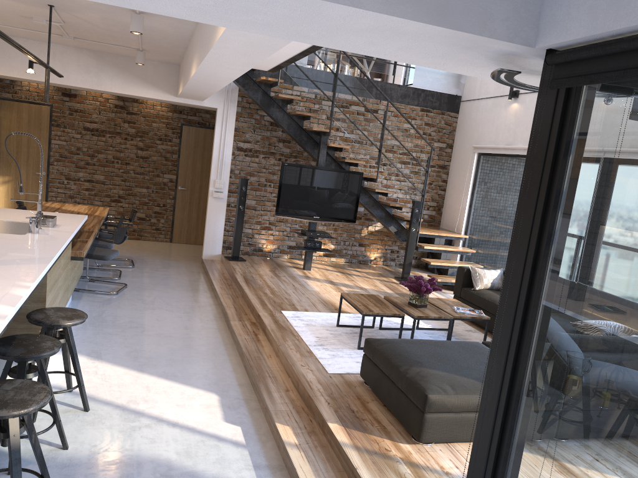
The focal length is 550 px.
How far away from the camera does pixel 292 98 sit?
7.48m

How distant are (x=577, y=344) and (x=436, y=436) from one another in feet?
5.81

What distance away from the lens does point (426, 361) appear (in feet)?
12.1

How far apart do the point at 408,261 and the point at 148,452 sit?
18.3 feet

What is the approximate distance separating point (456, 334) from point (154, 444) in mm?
3444

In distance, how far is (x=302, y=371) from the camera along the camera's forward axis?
4.24 meters

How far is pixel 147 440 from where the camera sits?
3364 mm

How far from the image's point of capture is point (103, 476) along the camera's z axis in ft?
9.69

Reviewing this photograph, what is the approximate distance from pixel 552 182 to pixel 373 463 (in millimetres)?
1907

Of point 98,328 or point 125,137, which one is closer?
point 98,328

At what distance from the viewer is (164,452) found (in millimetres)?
3255

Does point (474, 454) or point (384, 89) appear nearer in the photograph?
point (474, 454)

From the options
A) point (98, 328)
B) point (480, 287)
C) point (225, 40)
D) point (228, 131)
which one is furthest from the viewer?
point (228, 131)

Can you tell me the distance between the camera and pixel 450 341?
4.27 meters

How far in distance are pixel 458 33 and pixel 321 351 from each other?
11.2 feet

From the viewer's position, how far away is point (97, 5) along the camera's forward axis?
15.6 feet

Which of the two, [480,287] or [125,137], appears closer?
[480,287]

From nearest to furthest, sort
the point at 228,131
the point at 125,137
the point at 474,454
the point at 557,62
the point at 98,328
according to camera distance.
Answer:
the point at 557,62 → the point at 474,454 → the point at 98,328 → the point at 228,131 → the point at 125,137

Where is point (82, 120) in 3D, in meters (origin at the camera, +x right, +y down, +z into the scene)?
(-3.92, -2.11, 9.17)

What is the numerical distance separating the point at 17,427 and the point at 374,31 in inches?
85.9

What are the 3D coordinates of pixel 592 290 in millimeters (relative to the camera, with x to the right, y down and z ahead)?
(840, 132, 1695)

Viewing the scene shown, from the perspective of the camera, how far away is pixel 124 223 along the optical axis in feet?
24.6

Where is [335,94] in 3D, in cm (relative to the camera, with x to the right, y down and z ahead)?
(22, -208, 749)
